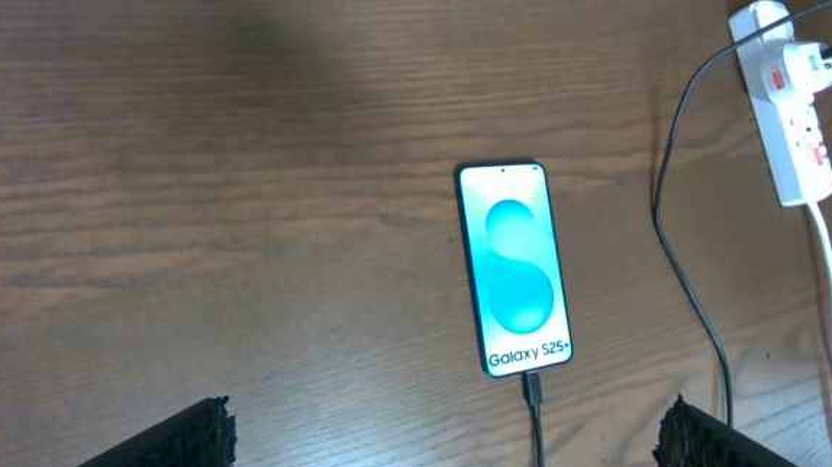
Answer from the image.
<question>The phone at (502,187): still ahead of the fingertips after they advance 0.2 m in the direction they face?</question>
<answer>Yes.</answer>
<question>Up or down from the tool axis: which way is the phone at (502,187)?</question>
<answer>Go down.</answer>
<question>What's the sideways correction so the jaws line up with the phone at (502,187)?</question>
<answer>4.0 cm to the right, approximately.</answer>
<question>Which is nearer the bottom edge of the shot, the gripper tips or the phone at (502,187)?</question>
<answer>The gripper tips are closer to the bottom edge than the phone at (502,187).</answer>
